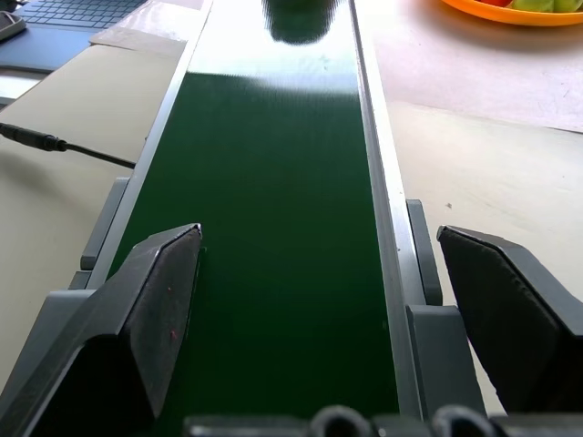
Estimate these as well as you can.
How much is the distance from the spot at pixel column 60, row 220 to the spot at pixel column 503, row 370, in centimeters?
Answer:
19.7 centimeters
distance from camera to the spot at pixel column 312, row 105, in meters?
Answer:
0.138 meters
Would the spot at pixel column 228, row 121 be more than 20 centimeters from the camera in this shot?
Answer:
no
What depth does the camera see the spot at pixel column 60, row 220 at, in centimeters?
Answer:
18.1 centimeters
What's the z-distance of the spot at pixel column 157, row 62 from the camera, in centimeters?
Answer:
27.0 centimeters
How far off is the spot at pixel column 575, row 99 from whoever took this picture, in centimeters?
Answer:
24.3 centimeters
